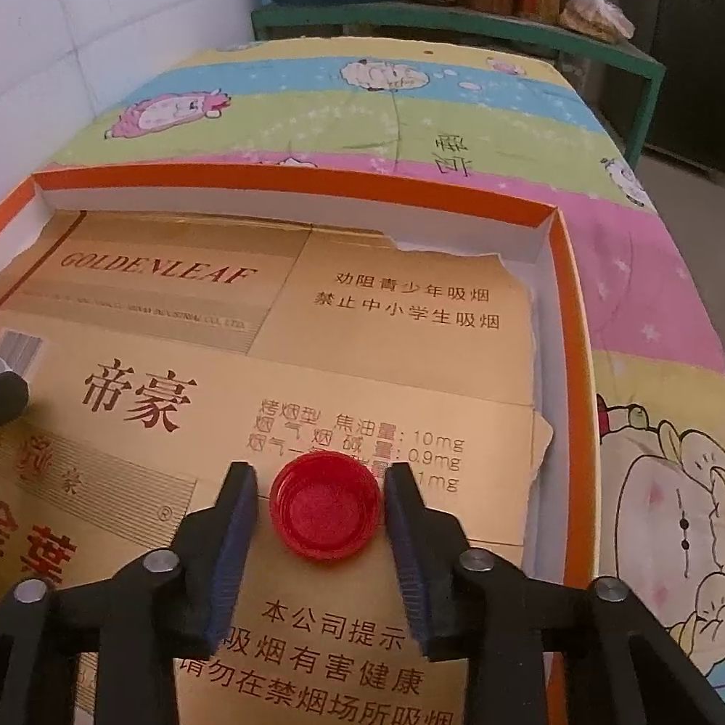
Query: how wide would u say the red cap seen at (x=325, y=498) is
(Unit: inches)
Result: approx. 1.1 inches
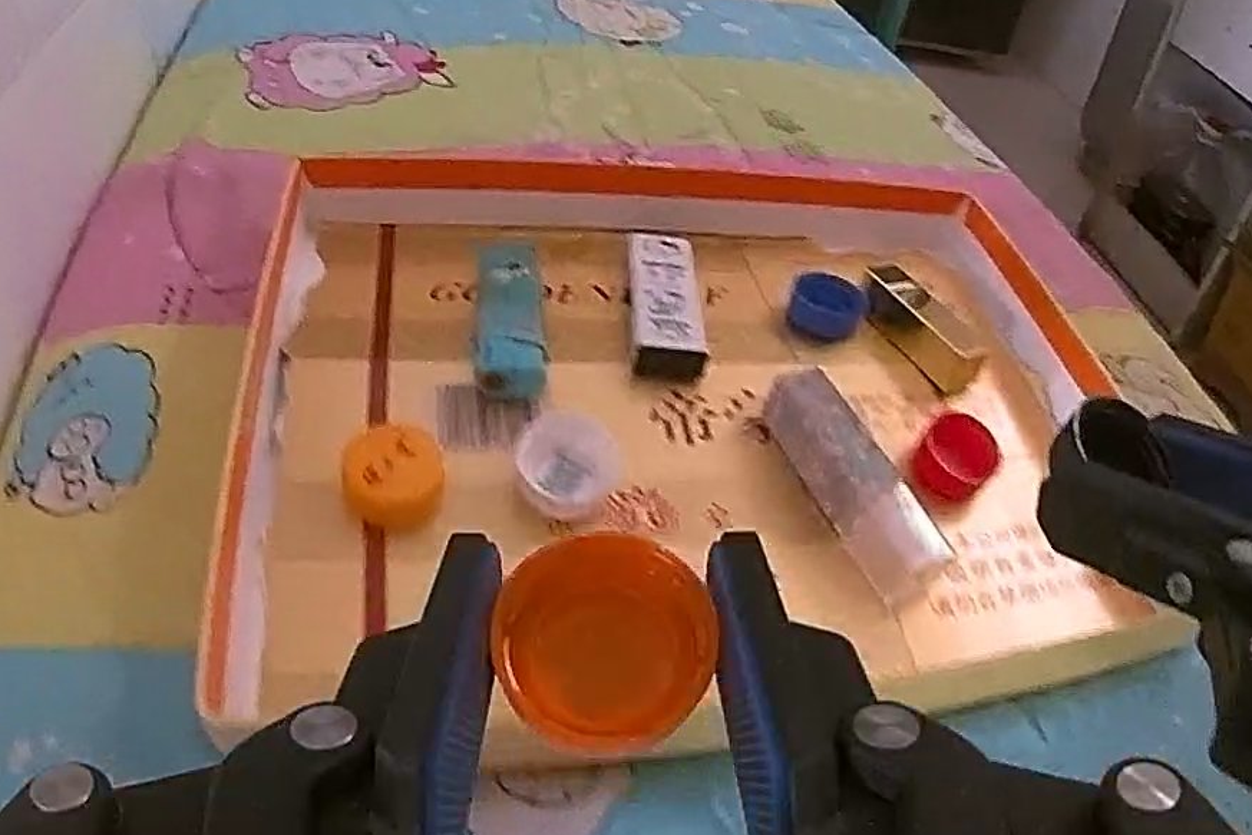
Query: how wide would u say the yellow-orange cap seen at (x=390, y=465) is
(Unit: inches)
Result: approx. 1.2 inches
